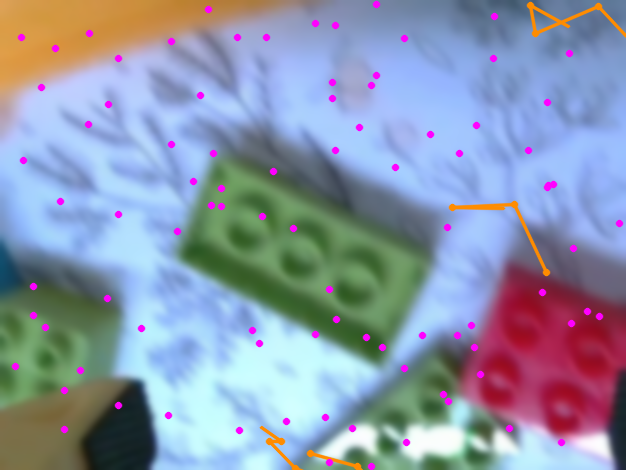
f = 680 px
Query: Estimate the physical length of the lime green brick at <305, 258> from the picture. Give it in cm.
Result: That's around 6.3 cm.
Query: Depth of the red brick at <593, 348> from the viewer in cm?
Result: The depth is 15.4 cm.
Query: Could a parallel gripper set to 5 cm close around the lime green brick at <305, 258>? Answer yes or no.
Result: Yes
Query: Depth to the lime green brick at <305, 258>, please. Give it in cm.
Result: About 17.7 cm from the camera.
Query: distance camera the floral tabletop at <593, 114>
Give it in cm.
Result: That's 16.7 cm.
